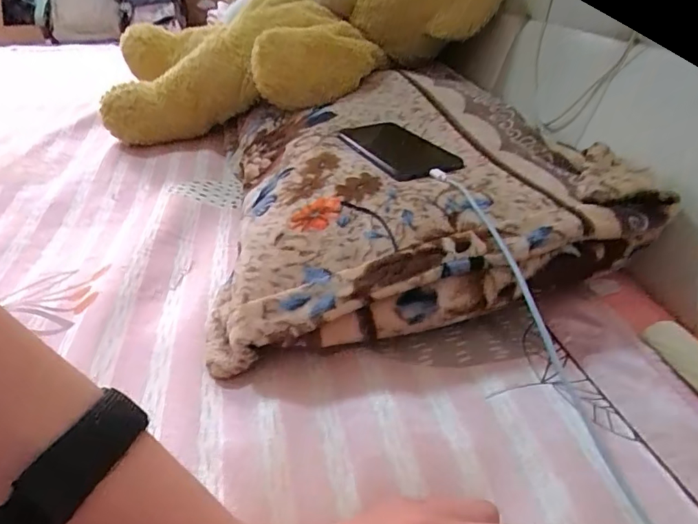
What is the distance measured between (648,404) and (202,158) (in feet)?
2.018

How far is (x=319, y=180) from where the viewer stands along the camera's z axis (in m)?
0.450

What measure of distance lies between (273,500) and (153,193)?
45.2cm

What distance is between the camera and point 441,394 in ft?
1.068

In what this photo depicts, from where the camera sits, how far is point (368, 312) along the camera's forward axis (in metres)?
0.332

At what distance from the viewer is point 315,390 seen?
1.107 ft

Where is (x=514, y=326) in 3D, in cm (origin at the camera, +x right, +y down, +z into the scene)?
(13.4, 5.2, 38.1)

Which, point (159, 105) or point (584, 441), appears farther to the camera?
point (159, 105)

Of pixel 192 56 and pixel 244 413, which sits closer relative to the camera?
pixel 244 413

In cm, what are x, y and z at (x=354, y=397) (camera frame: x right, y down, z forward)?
(0.4, 9.5, 32.8)

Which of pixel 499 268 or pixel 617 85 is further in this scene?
pixel 617 85

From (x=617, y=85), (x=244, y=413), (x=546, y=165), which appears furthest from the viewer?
(x=617, y=85)

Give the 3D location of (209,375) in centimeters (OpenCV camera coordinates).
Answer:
(-10.3, 8.4, 34.5)

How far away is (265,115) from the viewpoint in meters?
0.696

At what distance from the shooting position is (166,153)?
715mm

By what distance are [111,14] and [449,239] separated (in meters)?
2.281

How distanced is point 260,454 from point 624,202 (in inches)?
13.04

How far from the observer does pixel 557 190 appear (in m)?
0.408

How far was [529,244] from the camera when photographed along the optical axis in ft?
1.140

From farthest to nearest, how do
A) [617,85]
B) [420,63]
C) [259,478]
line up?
[420,63] > [617,85] > [259,478]

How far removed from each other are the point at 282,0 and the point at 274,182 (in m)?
0.413

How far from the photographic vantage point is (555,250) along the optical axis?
0.357 metres

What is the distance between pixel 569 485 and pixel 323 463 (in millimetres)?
144
